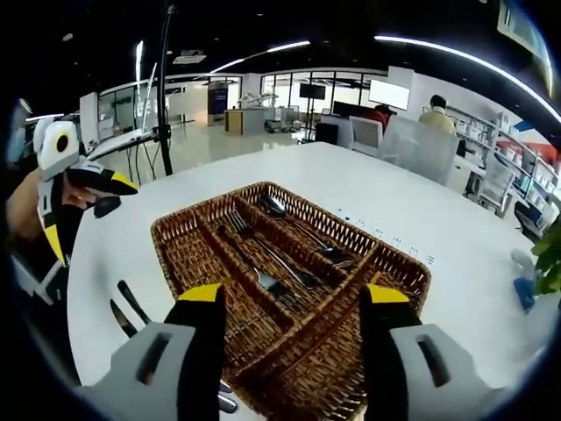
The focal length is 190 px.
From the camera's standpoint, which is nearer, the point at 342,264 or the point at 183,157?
the point at 342,264

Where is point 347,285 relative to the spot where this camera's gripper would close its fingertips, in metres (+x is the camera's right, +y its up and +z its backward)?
(0.054, -0.036, -0.062)

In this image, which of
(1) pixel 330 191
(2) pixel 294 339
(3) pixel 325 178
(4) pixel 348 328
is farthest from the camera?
(3) pixel 325 178

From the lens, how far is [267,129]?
493.1 cm

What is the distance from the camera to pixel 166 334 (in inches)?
1.96

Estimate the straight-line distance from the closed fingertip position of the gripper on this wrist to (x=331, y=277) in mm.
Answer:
102

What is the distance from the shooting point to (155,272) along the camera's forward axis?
216 millimetres

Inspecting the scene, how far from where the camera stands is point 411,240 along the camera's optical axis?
1.041ft

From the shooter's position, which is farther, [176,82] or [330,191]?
[176,82]

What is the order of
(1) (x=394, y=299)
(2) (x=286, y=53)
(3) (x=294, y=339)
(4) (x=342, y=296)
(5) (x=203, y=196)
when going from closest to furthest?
(1) (x=394, y=299) < (3) (x=294, y=339) < (4) (x=342, y=296) < (5) (x=203, y=196) < (2) (x=286, y=53)

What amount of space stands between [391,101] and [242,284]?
2.86 metres

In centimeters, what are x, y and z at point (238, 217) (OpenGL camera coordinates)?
(-9.3, -2.3, -33.0)

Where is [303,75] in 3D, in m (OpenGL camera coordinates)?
(0.434, 4.086, -4.867)

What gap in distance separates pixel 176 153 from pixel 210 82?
311.3 cm

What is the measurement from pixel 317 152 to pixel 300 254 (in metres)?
0.66

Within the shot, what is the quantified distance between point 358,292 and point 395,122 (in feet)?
3.29

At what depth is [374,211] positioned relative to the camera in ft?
1.34

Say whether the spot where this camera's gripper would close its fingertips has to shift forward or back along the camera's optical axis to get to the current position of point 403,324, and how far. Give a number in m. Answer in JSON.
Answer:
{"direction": "back", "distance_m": 0.073}

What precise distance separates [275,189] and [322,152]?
53.2 centimetres

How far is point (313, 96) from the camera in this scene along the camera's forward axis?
3522mm

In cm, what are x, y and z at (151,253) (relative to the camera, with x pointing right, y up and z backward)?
(-24.0, -8.4, -24.7)

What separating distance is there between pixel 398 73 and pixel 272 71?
4.06 m

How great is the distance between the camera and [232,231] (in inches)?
12.14

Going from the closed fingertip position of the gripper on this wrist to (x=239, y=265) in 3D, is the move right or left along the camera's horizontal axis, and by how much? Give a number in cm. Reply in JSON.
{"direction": "left", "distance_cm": 6.9}

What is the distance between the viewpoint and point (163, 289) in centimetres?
19.5

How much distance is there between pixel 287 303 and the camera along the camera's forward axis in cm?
20.1
